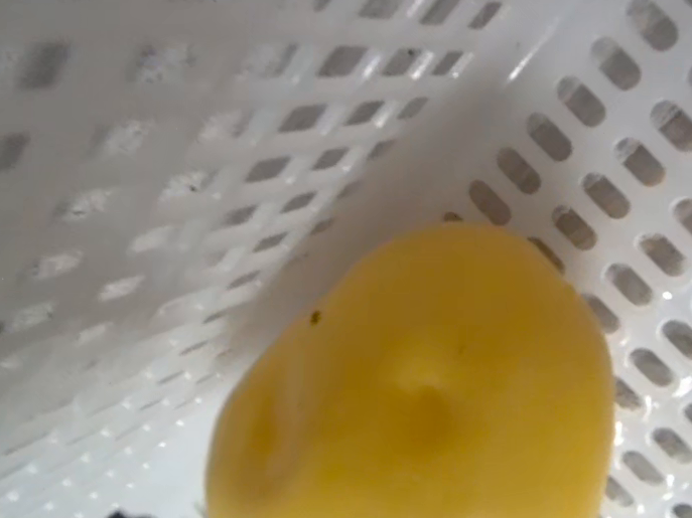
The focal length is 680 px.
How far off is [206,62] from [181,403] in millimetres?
113

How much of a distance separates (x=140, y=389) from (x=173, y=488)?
8.0 cm

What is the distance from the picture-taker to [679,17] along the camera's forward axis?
0.108 m

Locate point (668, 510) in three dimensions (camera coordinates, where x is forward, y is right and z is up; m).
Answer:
(0.148, 0.073, -0.054)

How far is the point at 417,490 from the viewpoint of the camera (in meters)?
0.109

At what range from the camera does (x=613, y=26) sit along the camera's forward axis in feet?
0.373

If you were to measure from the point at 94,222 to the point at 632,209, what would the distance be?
0.303 feet

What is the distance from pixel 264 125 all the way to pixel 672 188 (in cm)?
7.8

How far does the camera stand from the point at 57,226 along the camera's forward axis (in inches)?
3.33

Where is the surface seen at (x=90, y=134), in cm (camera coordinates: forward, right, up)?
(7.4, -2.4, 1.2)

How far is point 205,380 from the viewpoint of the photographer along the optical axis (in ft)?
0.563

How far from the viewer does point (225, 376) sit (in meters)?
0.180

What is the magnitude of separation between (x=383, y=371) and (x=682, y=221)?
0.064 meters

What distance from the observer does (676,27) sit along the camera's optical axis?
108 mm

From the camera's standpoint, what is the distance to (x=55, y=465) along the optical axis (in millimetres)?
153

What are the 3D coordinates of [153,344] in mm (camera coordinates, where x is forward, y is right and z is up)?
(134, -32, -13)

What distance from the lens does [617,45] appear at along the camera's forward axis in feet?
0.377

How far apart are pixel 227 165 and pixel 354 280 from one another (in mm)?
37
